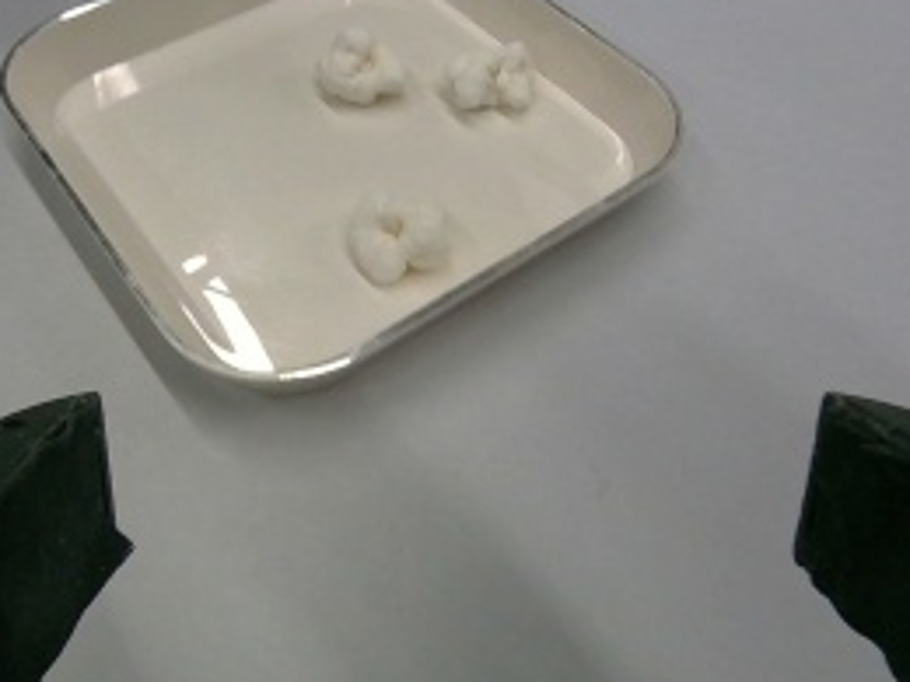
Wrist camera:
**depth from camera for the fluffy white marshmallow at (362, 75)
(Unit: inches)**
approx. 8.7 in

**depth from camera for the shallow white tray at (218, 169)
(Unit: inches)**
approx. 8.4 in

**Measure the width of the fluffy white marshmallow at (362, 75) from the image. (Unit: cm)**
approx. 2.1 cm

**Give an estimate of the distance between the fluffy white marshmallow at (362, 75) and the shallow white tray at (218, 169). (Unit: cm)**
approx. 5.0 cm

